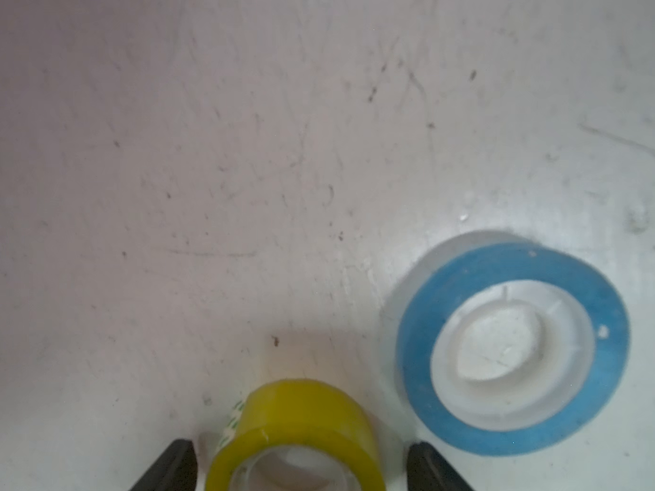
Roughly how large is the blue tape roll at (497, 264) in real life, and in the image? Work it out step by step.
True span ≈ 5.4 cm
Edges: (481, 247), (547, 445)
Apparent span = √((547 − 481)² + (445 − 247)²) = 209 px
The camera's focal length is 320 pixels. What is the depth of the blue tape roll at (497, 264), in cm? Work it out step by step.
Depth = focal length × true span ÷ apparent span = 320 × 5.4 ÷ 209 = 8.3 cm
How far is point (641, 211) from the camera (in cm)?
7.6
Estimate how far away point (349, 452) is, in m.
0.079
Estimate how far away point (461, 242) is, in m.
0.080
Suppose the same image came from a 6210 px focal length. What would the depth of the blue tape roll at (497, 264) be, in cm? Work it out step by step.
Depth = focal length × true span ÷ apparent span = 6210 × 5.4 ÷ 209 = 160.4 cm
